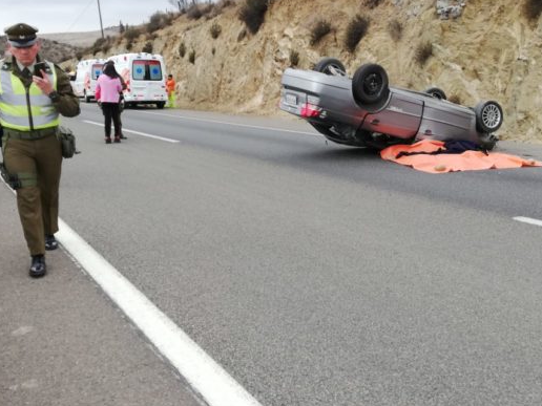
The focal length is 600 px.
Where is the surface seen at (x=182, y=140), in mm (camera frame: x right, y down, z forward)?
(-2056, -1469, 13937)

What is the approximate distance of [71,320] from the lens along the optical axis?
12.1 feet

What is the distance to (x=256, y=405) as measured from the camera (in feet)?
8.88

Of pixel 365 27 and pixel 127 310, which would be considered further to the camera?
pixel 365 27

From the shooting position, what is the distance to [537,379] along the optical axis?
2.86 meters

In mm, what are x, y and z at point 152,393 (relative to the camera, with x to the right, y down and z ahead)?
(-544, 882, 2827)

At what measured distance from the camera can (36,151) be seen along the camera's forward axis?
458cm

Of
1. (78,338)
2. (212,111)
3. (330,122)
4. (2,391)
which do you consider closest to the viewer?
(2,391)

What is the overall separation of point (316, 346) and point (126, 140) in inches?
452

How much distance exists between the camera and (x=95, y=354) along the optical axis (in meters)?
3.24

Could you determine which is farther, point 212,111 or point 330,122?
point 212,111

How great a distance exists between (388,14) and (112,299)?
774 inches

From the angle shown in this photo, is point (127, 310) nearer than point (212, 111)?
Yes

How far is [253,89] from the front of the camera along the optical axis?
2882 centimetres

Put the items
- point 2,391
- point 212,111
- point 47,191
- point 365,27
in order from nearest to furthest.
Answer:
point 2,391
point 47,191
point 365,27
point 212,111

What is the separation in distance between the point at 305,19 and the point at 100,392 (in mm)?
25257

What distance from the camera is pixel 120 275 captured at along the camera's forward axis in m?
4.51

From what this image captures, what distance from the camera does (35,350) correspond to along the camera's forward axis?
330 cm

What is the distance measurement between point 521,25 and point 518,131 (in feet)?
11.4

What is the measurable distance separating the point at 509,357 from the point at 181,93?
1381 inches

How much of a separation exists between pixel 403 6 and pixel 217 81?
1432cm

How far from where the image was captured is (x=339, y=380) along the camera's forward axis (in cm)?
290

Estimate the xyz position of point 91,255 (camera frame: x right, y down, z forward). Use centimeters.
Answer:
(-148, 43, 504)
